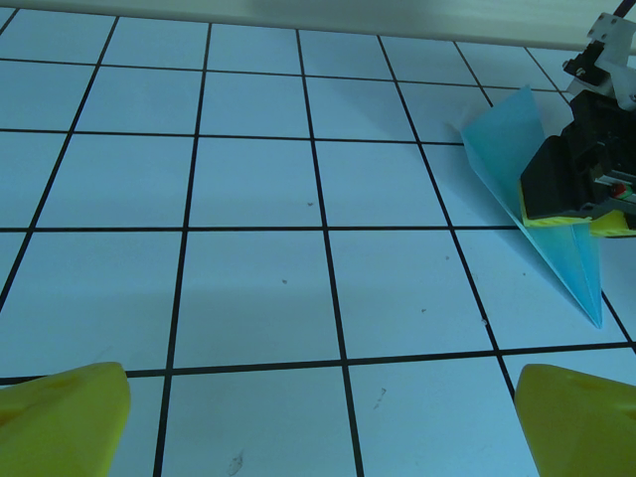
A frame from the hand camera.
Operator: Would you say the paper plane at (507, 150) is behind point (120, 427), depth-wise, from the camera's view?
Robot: Yes
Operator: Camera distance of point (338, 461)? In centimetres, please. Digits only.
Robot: 20.0
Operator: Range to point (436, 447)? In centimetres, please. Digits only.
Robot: 21.0
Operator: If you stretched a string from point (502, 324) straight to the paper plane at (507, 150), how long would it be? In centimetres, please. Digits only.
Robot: 16.2
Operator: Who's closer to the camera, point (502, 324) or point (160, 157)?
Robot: point (502, 324)
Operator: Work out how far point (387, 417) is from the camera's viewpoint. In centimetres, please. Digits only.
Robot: 21.6
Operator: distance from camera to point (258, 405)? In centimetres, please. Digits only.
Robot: 21.2
